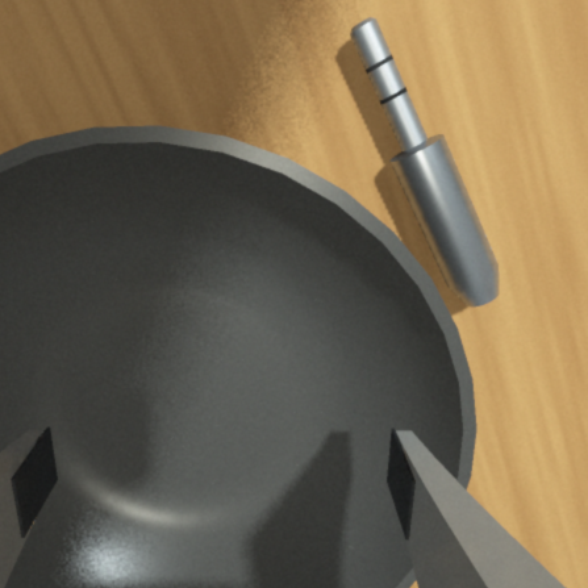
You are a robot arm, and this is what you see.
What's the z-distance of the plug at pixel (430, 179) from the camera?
Approx. 12.8 cm.
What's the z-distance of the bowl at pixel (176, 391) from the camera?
Approx. 15.4 cm.
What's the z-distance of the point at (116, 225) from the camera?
Approx. 13.2 cm.
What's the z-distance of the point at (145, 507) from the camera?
Approx. 16.5 cm.
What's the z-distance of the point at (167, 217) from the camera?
Approx. 13.1 cm.
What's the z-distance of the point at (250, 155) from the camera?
Approx. 10.6 cm.
